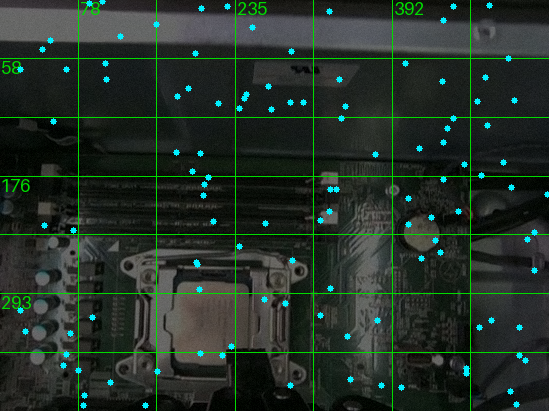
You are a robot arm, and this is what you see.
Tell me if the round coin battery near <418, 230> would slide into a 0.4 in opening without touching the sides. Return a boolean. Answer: False
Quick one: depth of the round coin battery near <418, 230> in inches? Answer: 8.7 in
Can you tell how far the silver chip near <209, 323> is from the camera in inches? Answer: 8.5 in
